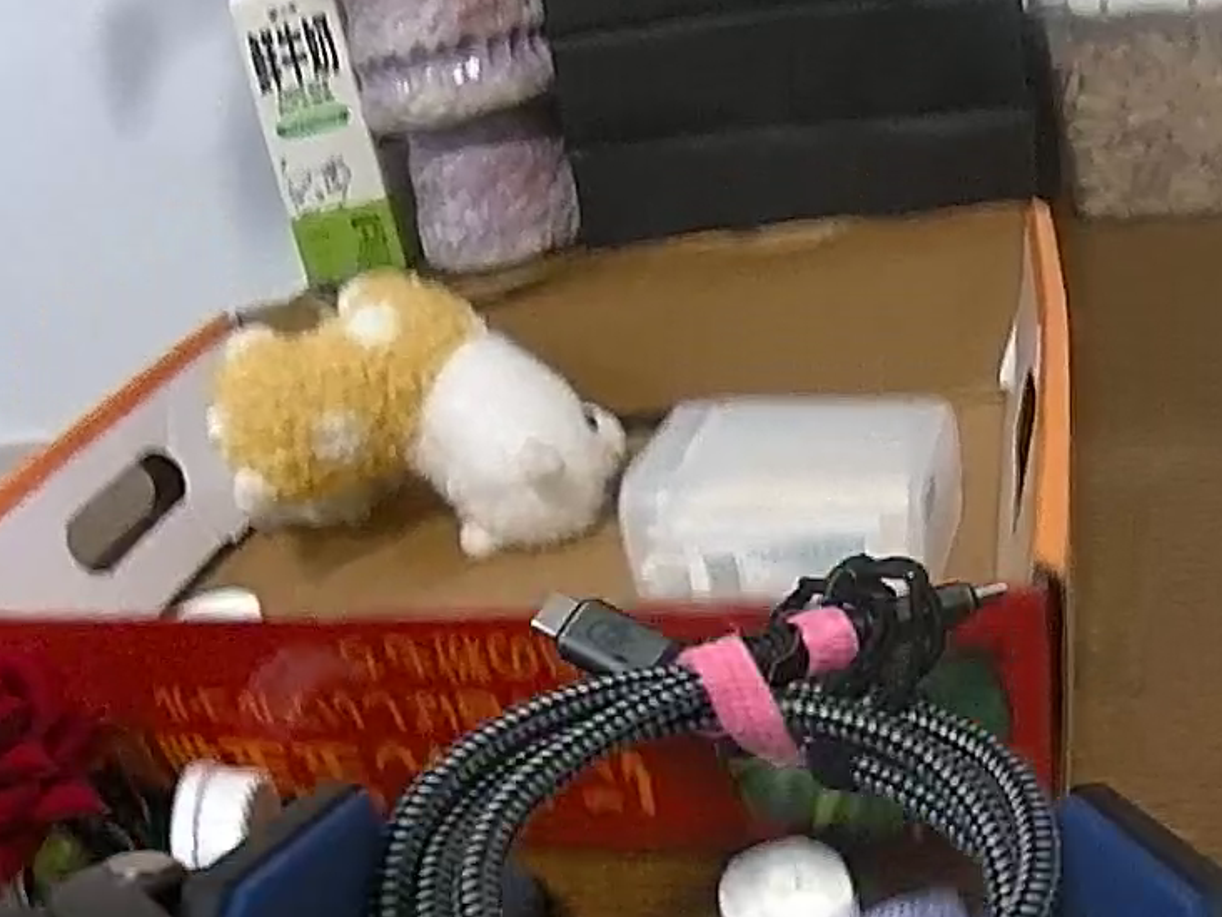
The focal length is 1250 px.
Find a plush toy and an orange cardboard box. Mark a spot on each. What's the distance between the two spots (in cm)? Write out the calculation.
Plush toy: pixel (404, 381), depth ~ 40.5 cm
Orange cardboard box: pixel (386, 645), depth ~ 25.4 cm
Gap across the image ~ 7.9 cm
Depth gap = 40.5 - 25.4 = 15.1 cm
Distance = sqrt(gap across the image**2 + depth gap**2) = sqrt(7.9**2 + 15.1**2) = 17.0 cm
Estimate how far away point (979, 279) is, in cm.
42.2
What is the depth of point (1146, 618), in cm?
31.4
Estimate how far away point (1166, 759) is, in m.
0.269
